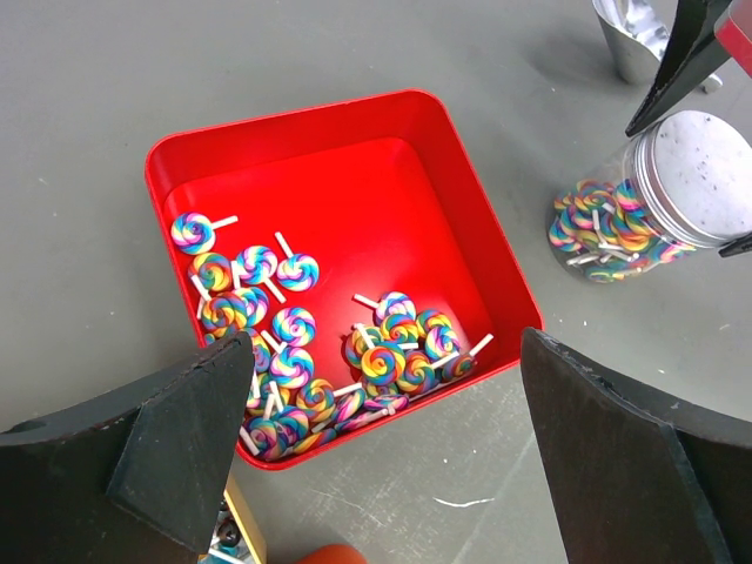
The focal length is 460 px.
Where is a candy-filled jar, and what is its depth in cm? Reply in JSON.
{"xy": [670, 199], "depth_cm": 25.9}
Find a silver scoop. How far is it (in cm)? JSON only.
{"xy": [636, 34], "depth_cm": 38.6}
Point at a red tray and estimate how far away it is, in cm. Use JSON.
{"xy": [367, 182], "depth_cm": 32.8}
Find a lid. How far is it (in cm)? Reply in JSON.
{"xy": [696, 159], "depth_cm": 26.8}
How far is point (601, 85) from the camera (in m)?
0.41
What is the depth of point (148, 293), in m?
0.28
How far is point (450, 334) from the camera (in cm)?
30.1
